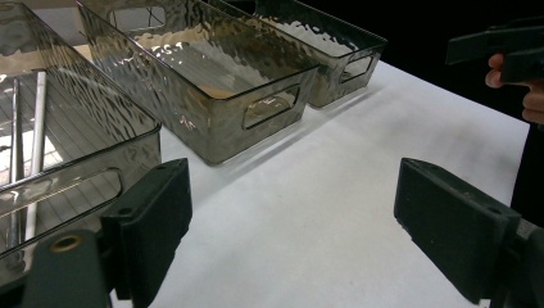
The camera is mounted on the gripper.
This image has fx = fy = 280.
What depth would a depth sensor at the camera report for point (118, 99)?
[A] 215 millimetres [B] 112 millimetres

A

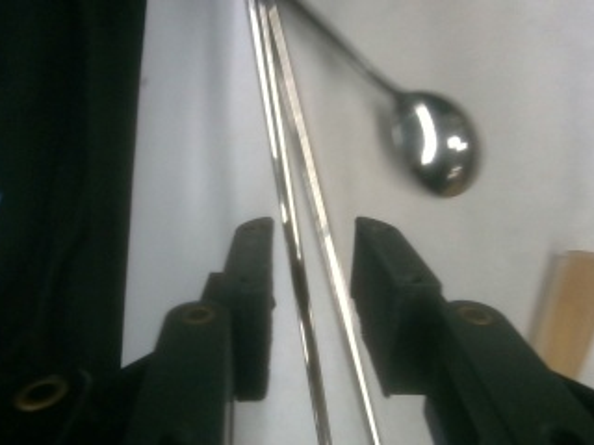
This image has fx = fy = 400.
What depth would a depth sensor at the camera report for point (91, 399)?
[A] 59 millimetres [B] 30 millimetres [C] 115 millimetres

A

